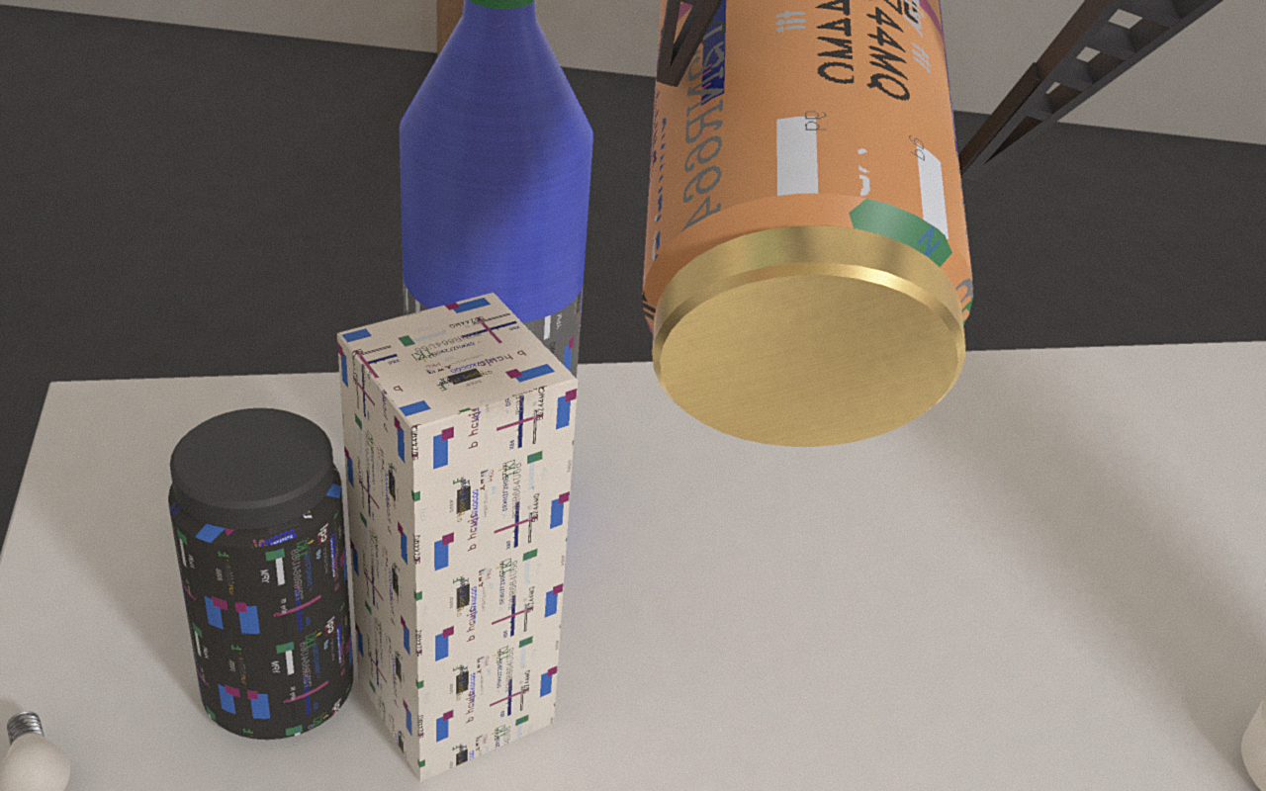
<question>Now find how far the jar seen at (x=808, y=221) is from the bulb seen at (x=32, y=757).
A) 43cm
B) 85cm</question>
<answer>A) 43cm</answer>
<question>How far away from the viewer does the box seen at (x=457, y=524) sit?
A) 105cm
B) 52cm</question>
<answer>B) 52cm</answer>
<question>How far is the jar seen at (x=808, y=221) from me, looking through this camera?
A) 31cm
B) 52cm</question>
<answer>A) 31cm</answer>
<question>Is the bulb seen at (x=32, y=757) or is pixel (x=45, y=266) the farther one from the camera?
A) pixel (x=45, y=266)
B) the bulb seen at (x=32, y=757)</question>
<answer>A) pixel (x=45, y=266)</answer>
